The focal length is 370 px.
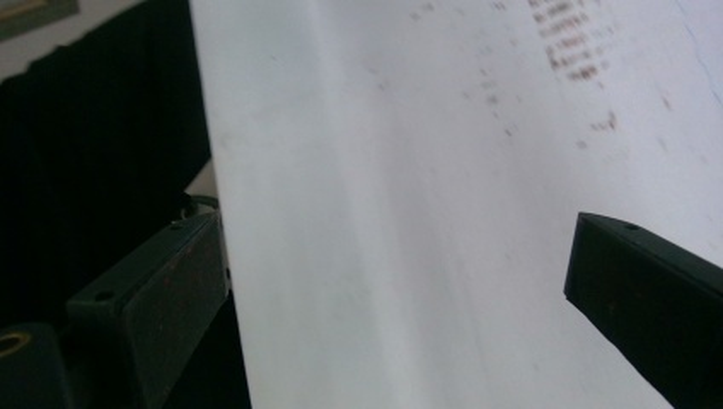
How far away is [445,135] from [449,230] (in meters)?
0.059

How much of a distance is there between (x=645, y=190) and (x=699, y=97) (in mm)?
61

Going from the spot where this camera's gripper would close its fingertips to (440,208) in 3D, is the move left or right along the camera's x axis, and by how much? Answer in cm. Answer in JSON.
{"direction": "right", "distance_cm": 3.9}

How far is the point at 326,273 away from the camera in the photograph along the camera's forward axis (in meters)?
0.227

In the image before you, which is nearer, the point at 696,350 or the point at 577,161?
the point at 696,350

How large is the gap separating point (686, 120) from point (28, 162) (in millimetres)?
475

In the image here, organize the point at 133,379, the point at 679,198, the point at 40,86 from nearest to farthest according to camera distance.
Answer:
the point at 133,379 → the point at 679,198 → the point at 40,86

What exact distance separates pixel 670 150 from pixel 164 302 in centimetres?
25.6

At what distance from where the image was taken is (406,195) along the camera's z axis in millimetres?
226

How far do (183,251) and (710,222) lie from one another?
0.255 meters

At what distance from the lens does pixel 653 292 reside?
71mm

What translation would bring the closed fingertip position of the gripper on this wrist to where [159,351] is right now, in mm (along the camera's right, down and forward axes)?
(-44, 20, -48)

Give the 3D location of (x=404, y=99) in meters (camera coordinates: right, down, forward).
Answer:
(0.028, -0.066, 0.236)

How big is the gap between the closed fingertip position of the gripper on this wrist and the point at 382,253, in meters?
0.113

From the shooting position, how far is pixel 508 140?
221 millimetres

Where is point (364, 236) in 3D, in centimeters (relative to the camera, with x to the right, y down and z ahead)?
(0.2, 2.0, 22.7)

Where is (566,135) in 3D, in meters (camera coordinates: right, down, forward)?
(0.121, -0.040, 0.216)

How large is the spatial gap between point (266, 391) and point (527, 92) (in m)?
0.239

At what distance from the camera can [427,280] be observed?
21.7cm

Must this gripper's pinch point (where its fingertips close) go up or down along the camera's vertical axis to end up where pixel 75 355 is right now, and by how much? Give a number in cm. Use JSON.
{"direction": "down", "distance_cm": 1.7}

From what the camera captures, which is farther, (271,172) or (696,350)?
(271,172)

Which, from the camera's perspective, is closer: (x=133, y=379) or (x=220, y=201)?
(x=133, y=379)

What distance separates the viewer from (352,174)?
23.4cm

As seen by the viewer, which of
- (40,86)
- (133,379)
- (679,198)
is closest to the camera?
(133,379)

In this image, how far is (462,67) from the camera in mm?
233

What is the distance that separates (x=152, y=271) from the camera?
65mm

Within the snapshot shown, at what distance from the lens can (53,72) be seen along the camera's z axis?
1.069ft
